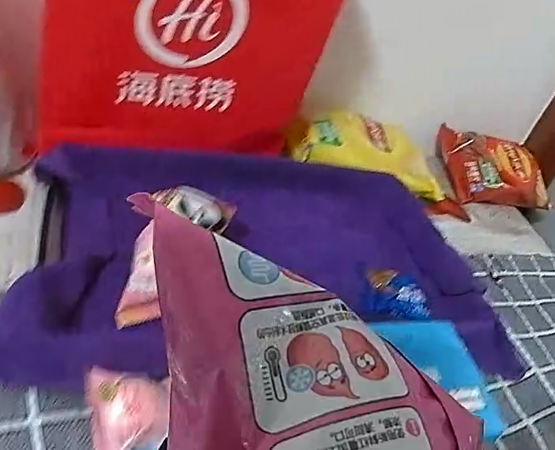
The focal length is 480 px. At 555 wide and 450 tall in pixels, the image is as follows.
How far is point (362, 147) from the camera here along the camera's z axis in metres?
0.511

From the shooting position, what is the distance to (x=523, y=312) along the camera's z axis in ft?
1.412

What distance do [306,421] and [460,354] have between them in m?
0.232

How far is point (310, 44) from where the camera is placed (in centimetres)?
38.6

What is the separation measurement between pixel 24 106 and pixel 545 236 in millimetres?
753

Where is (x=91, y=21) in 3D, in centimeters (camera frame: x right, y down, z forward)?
(-13.9, -15.8, 32.3)

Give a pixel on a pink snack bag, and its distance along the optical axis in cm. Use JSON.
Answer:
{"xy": [322, 407], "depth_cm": 7.8}

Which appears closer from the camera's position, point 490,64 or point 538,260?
point 538,260

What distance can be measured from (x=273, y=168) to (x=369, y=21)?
218 mm

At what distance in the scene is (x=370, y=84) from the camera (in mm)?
568

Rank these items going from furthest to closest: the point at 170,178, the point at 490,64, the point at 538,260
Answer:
the point at 490,64
the point at 538,260
the point at 170,178

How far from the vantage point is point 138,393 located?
0.236 metres

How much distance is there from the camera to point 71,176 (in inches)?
13.92

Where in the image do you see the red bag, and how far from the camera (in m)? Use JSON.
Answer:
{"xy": [189, 14], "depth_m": 0.345}

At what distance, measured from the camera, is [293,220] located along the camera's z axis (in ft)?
1.416

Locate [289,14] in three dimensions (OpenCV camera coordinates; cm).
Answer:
(0.7, -17.1, 36.4)

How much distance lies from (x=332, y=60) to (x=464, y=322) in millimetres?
336

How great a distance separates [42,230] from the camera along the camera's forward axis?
302 mm

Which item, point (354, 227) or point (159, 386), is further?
point (354, 227)
